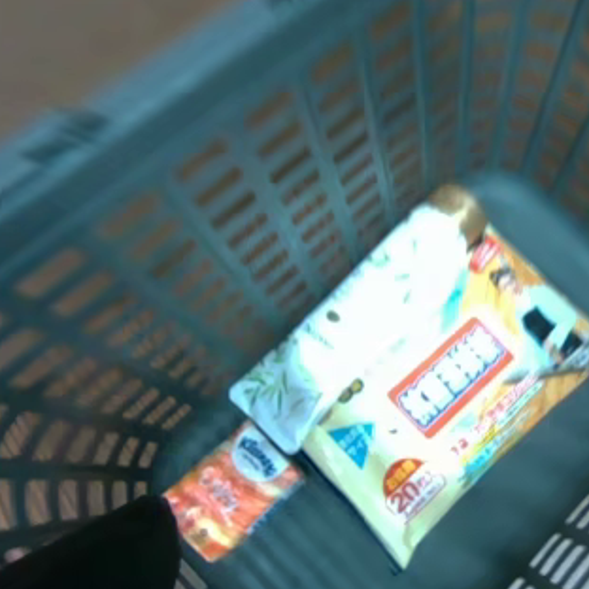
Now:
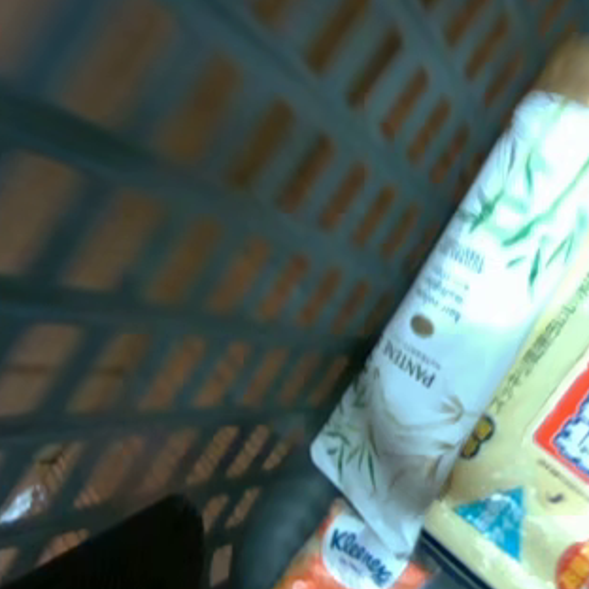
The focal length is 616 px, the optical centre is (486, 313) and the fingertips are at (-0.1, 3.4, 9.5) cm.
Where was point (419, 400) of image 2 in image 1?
[322, 359]
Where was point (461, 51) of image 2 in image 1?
[394, 173]
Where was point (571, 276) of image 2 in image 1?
[426, 307]
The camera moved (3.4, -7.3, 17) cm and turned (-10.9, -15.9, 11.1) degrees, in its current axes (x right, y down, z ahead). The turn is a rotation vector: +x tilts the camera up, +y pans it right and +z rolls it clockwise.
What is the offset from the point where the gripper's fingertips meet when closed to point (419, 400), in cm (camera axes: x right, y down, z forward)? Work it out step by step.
In image 1: (322, 359)
Lens distortion: small
With the camera's turn undone = (322, 359) rotated by (10.9, 15.9, -11.1) degrees = (496, 255)
Shift in y = 255 - 400 = -145 px
Pixels from centre = 255 - 313 = -58 px
Depth = (focal length * move down - pixels from centre * move ahead) / shift = (616 * (-7.3) - (-58) * 17) / (-145) = (-4496.8 - (-986)) / (-145) = -3510.8 / (-145) = 24.2 cm
Right of the camera = (x - centre x) * depth / focal length = (419 - 486) * 24.2 / 616 = -2.6 cm
Down from the camera = (y - centre y) * depth / focal length = (400 - 313) * 24.2 / 616 = 3.4 cm
From the fingertips = (right, down, depth) - fingertips = (-2.6, 3.4, 24.2) - (-0.1, 3.4, 9.5) = (-2.5, 0.0, 14.7) cm
Would closing now pinch that exact spot? no
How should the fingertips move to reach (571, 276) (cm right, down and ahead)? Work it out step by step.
In image 1: (426, 307)
Lens distortion: small
With the camera's turn undone = (426, 307) rotated by (10.9, 15.9, -11.1) degrees = (587, 183)
Shift in y = 183 - 276 = -93 px
Pixels from centre = 183 - 313 = -130 px
Depth = (focal length * move down - pixels from centre * move ahead) / shift = (616 * (-7.3) - (-130) * 17) / (-93) = (-4496.8 - (-2210)) / (-93) = -2286.8 / (-93) = 24.6 cm
Right of the camera = (x - centre x) * depth / focal length = (571 - 486) * 24.6 / 616 = 3.4 cm
Down from the camera = (y - centre y) * depth / focal length = (276 - 313) * 24.6 / 616 = -1.5 cm
From the fingertips = (right, down, depth) - fingertips = (3.4, -1.5, 24.6) - (-0.1, 3.4, 9.5) = (3.5, -4.9, 15.1) cm
Would closing now pinch that exact spot? no
